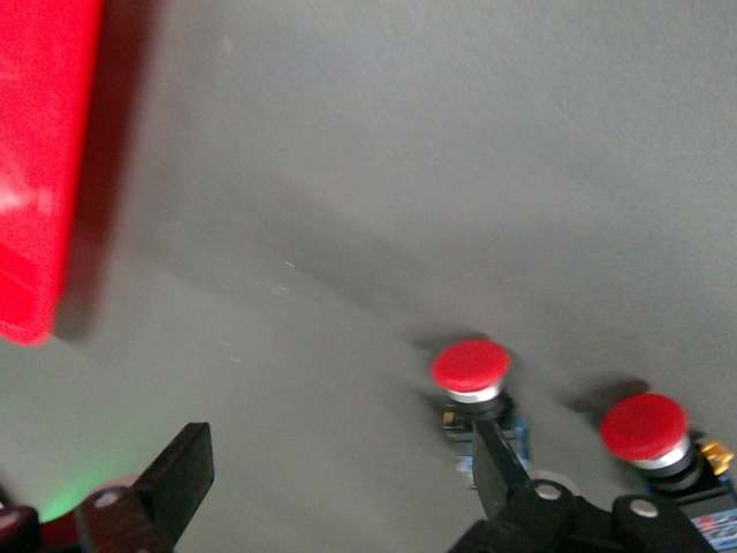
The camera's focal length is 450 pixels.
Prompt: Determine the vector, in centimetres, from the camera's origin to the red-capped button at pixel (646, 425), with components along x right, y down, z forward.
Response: 12.9, 6.8, 20.9

